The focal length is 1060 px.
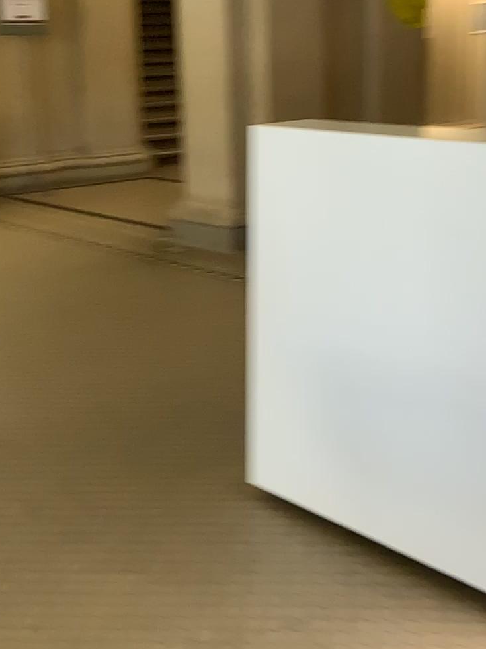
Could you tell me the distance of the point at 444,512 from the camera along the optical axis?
8.95 feet

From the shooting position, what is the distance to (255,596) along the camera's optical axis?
2.74m

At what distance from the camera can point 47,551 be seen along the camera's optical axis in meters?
3.01

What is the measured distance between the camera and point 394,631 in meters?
2.57

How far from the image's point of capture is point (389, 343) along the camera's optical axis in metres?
2.72

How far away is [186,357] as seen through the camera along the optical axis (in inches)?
186

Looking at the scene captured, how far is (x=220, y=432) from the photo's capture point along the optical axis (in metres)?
3.85

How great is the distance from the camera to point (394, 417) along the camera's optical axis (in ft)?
9.10

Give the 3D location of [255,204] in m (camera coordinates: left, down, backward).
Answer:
(-0.04, -0.34, -2.97)

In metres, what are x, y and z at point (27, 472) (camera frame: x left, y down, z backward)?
(0.72, 0.49, -3.55)

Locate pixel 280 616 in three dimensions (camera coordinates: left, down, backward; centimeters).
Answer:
(-9, 73, -265)

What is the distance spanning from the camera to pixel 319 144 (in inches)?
108
